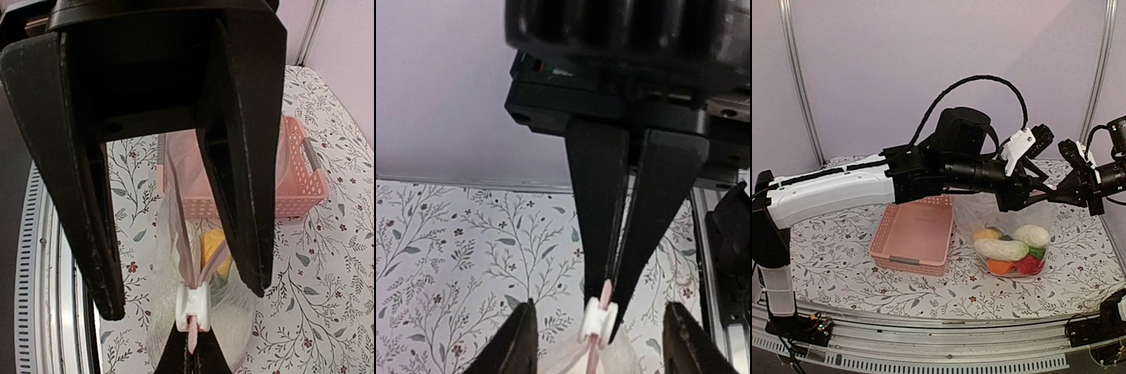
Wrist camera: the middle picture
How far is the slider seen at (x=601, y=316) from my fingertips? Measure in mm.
4 mm
